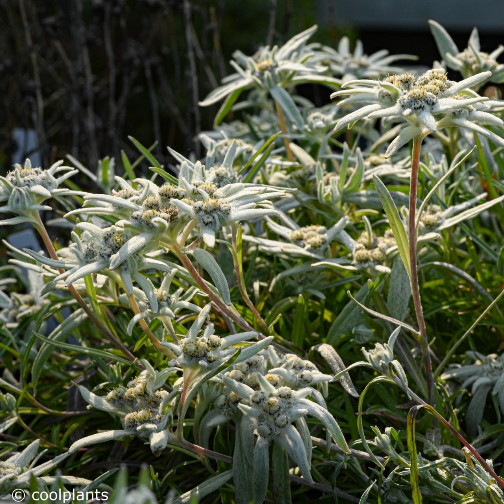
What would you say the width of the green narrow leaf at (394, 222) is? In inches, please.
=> 0.2 in
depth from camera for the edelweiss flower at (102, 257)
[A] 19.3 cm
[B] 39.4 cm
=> B
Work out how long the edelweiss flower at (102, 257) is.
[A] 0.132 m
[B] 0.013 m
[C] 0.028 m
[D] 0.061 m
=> D
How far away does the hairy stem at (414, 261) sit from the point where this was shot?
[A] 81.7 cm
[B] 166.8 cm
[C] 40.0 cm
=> C
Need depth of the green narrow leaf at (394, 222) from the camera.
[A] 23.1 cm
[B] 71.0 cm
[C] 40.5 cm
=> C
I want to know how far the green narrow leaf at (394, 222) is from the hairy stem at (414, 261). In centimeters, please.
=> 1.9 cm
